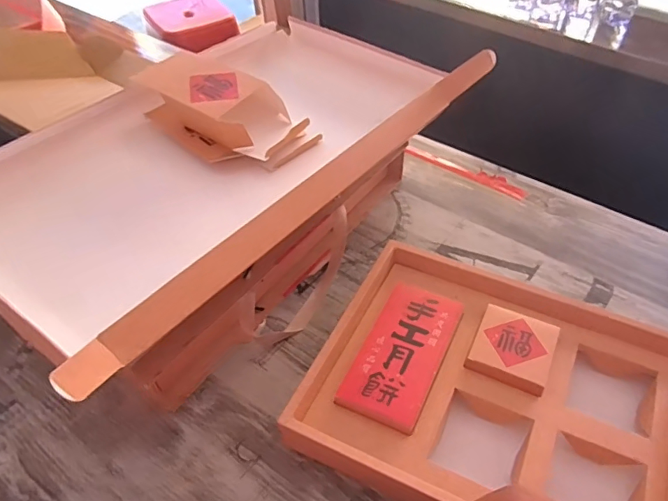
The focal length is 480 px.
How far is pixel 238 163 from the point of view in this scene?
59.9cm

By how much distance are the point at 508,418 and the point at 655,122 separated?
2.819 feet

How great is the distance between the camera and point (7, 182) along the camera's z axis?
1.867ft

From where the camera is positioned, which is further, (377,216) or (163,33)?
(163,33)

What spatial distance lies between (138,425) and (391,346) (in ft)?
0.969

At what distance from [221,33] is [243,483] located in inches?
72.94

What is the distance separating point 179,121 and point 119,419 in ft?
1.165

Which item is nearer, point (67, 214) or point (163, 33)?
point (67, 214)

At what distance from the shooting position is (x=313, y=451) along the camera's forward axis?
48.5 centimetres

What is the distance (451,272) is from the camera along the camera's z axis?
58.6cm

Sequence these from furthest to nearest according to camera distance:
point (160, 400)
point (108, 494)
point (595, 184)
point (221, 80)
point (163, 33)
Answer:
point (163, 33), point (595, 184), point (221, 80), point (160, 400), point (108, 494)

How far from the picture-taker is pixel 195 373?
546mm

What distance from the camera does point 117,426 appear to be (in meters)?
0.525

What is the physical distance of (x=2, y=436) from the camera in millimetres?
518

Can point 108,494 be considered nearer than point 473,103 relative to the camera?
Yes

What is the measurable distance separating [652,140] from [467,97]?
51.4 centimetres

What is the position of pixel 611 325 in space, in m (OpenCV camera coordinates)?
(0.319, 0.087, 0.519)

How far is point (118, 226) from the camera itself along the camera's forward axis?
55.0 cm

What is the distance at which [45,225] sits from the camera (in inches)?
21.05

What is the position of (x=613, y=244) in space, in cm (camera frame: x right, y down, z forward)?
(41.0, -0.6, 67.9)

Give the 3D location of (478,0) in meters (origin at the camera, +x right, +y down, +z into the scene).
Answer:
(0.334, -0.559, 1.148)

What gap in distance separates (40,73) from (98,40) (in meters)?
0.138

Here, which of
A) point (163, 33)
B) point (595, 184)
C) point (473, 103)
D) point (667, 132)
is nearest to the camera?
point (667, 132)
